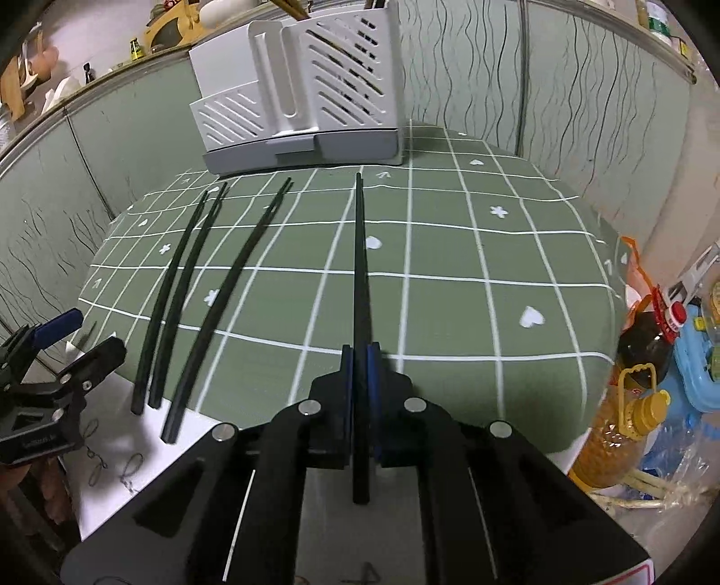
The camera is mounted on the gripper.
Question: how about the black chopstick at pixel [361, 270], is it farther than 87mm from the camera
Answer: Yes.

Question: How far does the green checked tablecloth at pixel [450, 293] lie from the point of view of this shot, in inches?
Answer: 5.8

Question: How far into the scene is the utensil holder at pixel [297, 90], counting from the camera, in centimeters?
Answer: 21.7

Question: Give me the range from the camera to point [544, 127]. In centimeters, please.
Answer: 38.6

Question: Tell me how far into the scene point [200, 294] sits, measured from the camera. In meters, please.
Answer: 0.169

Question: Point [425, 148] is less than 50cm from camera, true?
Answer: Yes.

